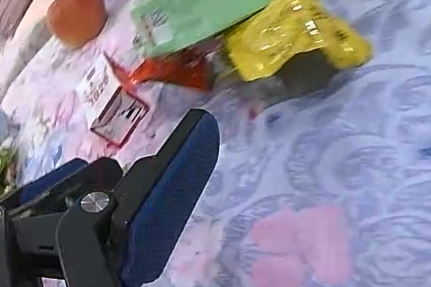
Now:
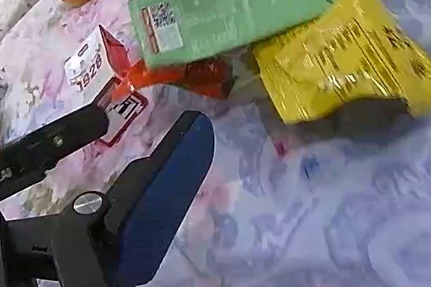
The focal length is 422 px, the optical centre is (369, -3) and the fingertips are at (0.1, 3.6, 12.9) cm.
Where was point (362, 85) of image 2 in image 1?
[298, 45]
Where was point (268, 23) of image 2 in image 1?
[233, 15]
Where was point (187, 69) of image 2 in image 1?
[178, 61]
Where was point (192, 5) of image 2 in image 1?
[177, 9]
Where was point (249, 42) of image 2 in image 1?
[220, 31]
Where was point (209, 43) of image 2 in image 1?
[192, 34]
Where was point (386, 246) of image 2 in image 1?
[327, 166]
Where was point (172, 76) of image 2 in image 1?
[168, 72]
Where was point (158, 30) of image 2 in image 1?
[155, 29]
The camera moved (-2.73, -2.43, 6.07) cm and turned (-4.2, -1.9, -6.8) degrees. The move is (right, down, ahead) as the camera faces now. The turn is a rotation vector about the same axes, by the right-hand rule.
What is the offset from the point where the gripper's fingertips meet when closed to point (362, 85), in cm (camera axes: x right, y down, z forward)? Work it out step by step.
Match in image 1: (298, 45)
Lens distortion: small
With the camera's turn undone = (298, 45) rotated by (4.2, 1.9, 6.8) degrees = (309, 6)
Parallax in y = 6 − 85 = -79 px
Pixels from centre = 6 − (-3) = 9 px
Depth = (focal length × move down − pixels from centre × move ahead) ÷ parallax = (422 × (-2.43) − 9 × 6.07) ÷ (-79) = (-1025.46 − 54.63) ÷ (-79) = -1080.09 ÷ (-79) = 13.7 cm
Right of the camera = (x − centre x) × depth ÷ focal length = (362 − 369) × 13.7 ÷ 422 = -0.2 cm
Down from the camera = (y − centre y) × depth ÷ focal length = (85 − (-3)) × 13.7 ÷ 422 = 2.9 cm
Offset = (right, down, depth) − fingertips = (-0.2, 2.9, 13.7) − (0.1, 3.6, 12.9) = (-0.3, -0.7, 0.8) cm
Would the fingertips close on that exact spot? maybe
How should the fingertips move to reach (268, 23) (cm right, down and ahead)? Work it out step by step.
Match in image 1: (233, 15)
Lens distortion: small
With the camera's turn undone = (233, 15) rotated by (4.2, 1.9, 6.8) degrees = (249, -31)
Parallax in y = -31 − 23 = -54 px
Pixels from centre = -31 − (-3) = -28 px
Depth = (focal length × move down − pixels from centre × move ahead) ÷ parallax = (422 × (-2.43) − (-28) × 6.07) ÷ (-54) = (-1025.46 − (-169.96)) ÷ (-54) = -855.5 ÷ (-54) = 15.8 cm
Right of the camera = (x − centre x) × depth ÷ focal length = (268 − 369) × 15.8 ÷ 422 = -3.8 cm
Down from the camera = (y − centre y) × depth ÷ focal length = (23 − (-3)) × 15.8 ÷ 422 = 1.0 cm
Offset = (right, down, depth) − fingertips = (-3.8, 1.0, 15.8) − (0.1, 3.6, 12.9) = (-3.9, -2.6, 2.9) cm
Would the fingertips close on that exact spot? no
